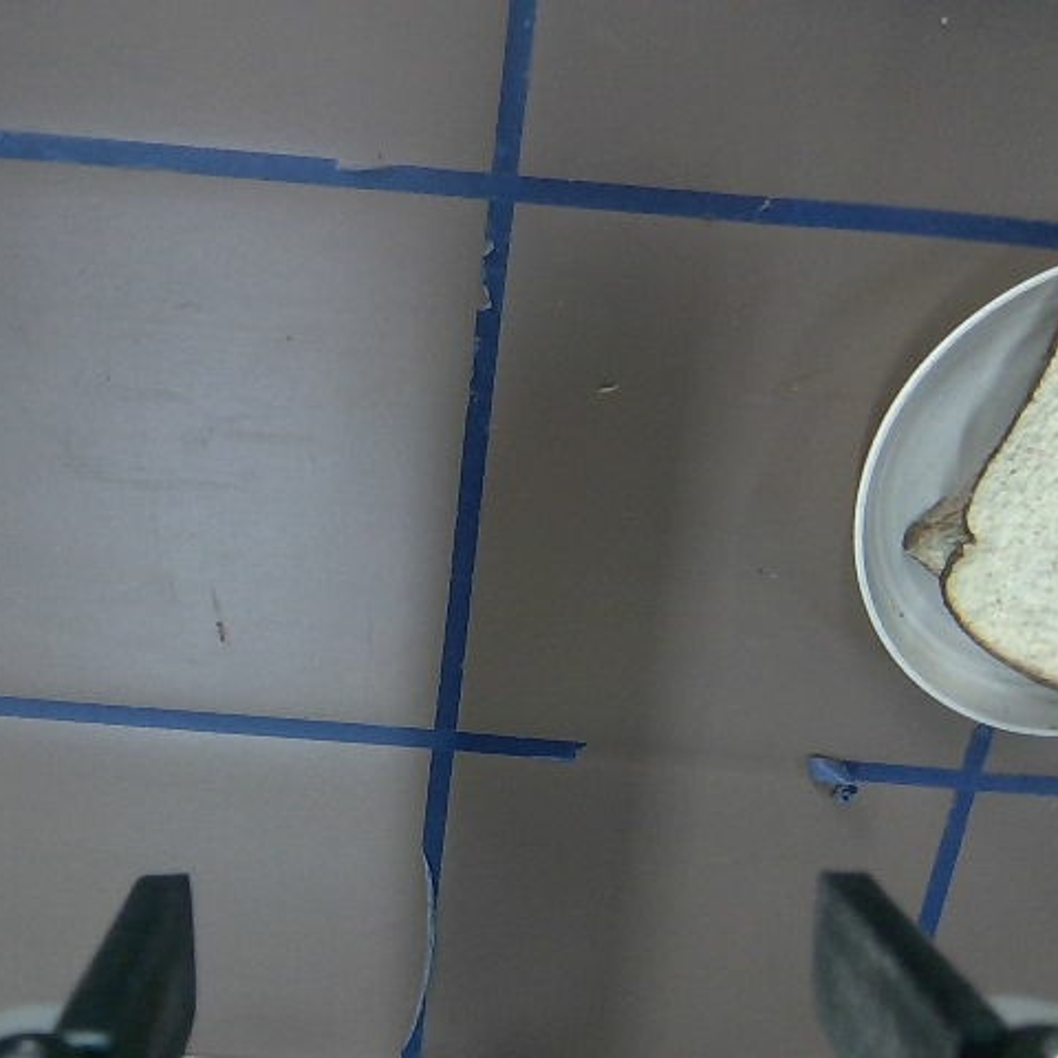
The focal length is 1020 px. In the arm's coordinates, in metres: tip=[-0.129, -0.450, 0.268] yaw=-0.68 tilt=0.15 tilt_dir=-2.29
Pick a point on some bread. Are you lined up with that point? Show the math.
Bread: pixel (1019, 549)
Spot straight below the gripper: (452, 499)
Offset right in the picture ≈ 0.219 m
Offset up in the picture ≈ -0.018 m
Picture right, in the arm's axes = (cos(yaw), sin(yaw)) = (cos(-0.68), sin(-0.68)) = (0.778, -0.629)
Picture up, in the arm's axes = (-sin(yaw), cos(yaw)) = (0.629, 0.778)
Move = offset right × picture right + offset up × picture up = 0.219 × (0.778, -0.629) + (-0.018) × (0.629, 0.778) = (0.159, -0.152) m
Target = tip + move = (-0.129, -0.450) + (0.159, -0.152) = (0.030, -0.602) m
Distance to move = √(0.159² + (-0.152)²) = 0.220 m
Lined up (within 0.02 m)? 0.220 ≥ 0.02, so no
